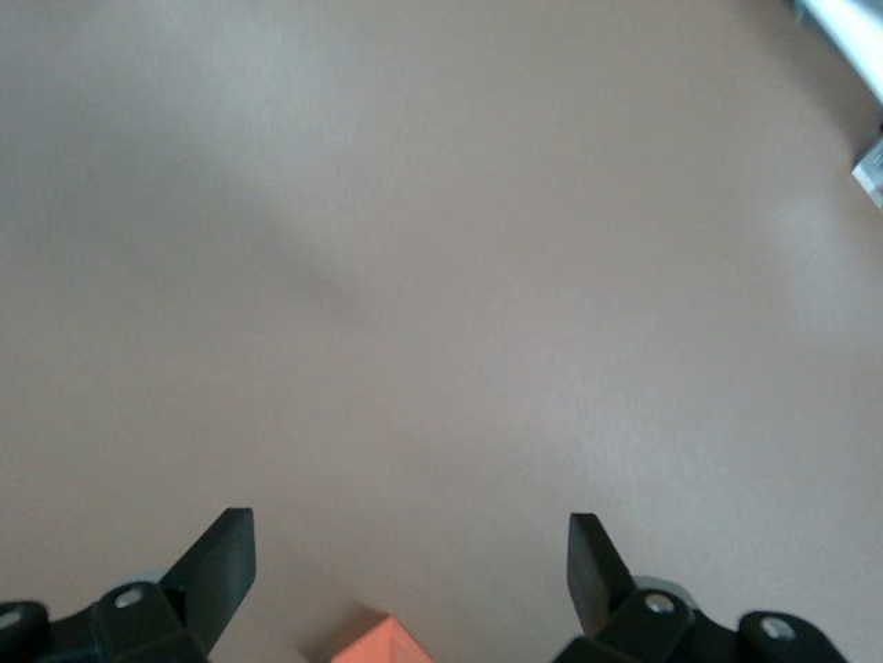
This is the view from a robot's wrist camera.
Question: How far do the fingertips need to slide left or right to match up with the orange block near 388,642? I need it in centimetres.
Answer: left 3cm

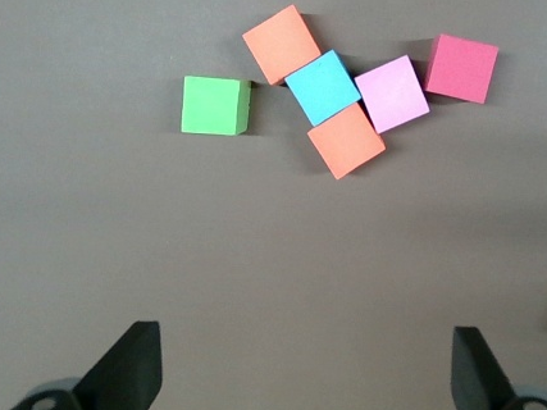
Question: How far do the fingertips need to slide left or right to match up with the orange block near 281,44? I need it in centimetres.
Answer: left 5cm

